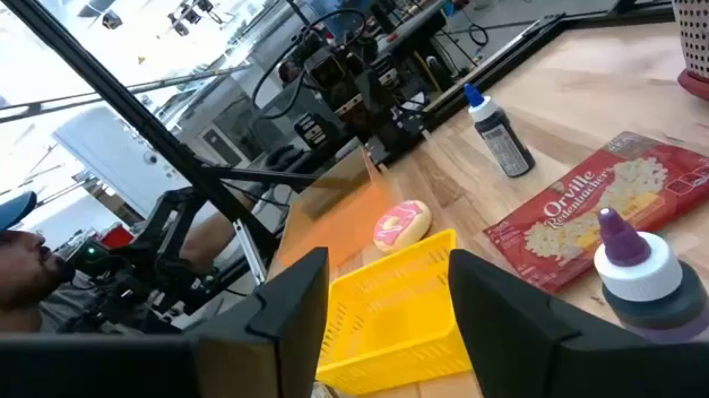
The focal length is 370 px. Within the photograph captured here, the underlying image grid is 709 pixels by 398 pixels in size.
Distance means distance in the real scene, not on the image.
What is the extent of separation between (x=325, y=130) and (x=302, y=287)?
1.710 feet

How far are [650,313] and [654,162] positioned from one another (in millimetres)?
194

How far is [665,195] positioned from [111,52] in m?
3.85

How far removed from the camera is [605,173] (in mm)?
311

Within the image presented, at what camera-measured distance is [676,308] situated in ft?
0.47

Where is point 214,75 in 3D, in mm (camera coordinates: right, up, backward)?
(-1355, 1195, -3526)

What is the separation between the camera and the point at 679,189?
257mm

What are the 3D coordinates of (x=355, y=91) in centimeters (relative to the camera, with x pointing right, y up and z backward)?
(0.1, 16.8, -57.2)

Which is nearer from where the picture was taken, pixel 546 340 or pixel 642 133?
pixel 546 340

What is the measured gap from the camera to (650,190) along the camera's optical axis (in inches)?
10.68

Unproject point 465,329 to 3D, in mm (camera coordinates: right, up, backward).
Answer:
(28, -33, -93)

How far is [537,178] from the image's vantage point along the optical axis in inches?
15.50

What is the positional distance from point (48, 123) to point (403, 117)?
10.488 feet

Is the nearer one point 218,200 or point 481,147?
point 481,147

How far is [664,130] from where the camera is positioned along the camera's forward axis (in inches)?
12.81

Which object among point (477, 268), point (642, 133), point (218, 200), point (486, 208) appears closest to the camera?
point (477, 268)

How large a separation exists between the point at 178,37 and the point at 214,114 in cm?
73.1

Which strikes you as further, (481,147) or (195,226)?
(195,226)

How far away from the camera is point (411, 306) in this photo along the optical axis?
370 millimetres

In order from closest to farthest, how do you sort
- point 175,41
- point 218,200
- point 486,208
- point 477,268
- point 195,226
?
1. point 477,268
2. point 486,208
3. point 218,200
4. point 195,226
5. point 175,41

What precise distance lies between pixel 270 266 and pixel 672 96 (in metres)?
0.68

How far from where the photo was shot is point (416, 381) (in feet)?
0.97

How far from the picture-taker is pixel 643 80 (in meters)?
0.40
